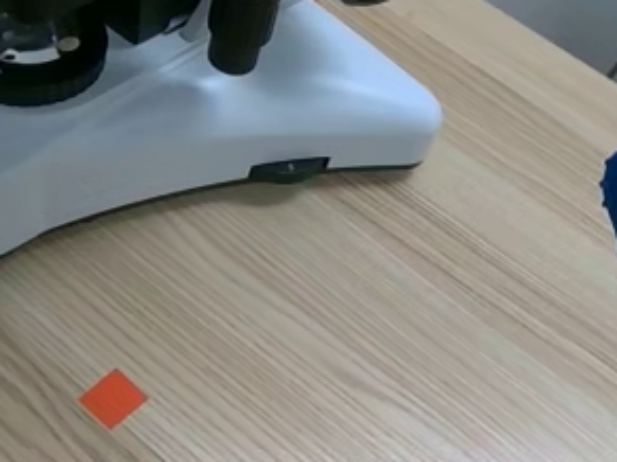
Estimate depth: the surface at x=140, y=189.
=> Roughly 37.9 cm.
Distance, the surface at x=533, y=278 to the surface at x=168, y=3?
=> Roughly 23.3 cm.
Can you tell how much farther the camera is from the surface at x=582, y=210 than from the surface at x=168, y=3?
=> Roughly 12.5 cm.
